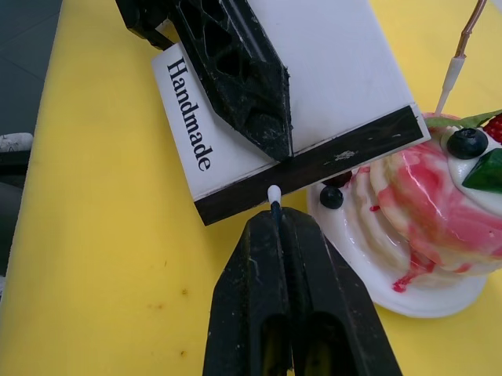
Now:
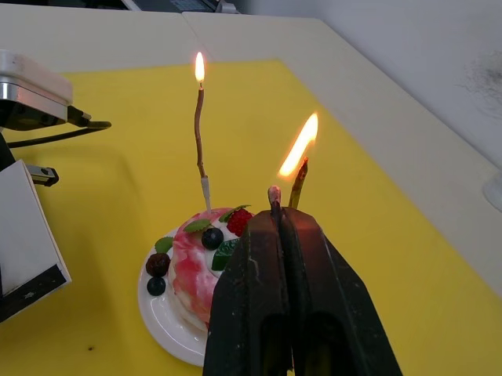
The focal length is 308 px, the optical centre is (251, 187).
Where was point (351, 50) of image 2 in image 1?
out of view
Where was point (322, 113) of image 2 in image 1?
out of view
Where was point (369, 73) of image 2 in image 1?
out of view
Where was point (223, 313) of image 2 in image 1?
on the gripper
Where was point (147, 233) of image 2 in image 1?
hidden
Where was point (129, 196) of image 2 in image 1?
hidden
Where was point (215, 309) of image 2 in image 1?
on the gripper
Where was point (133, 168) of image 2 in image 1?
hidden
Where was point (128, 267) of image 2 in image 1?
hidden
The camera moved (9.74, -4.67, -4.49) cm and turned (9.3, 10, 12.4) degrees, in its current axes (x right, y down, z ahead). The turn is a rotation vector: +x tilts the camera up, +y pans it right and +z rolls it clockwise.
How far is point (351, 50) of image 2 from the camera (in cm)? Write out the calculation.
In image 1: out of view, so can't triangulate
Depth ~ 71.4 cm
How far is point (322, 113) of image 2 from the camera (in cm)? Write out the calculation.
In image 1: out of view, so can't triangulate
Depth ~ 48.9 cm
